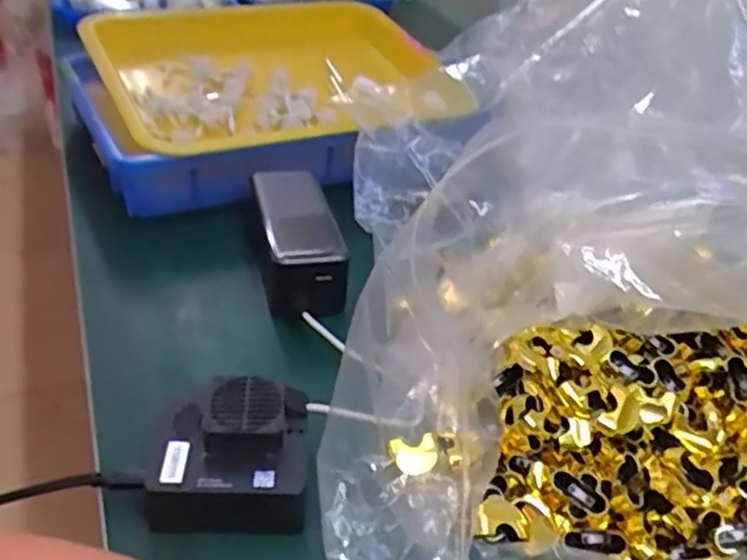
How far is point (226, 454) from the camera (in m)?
0.346
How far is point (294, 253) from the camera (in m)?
0.504
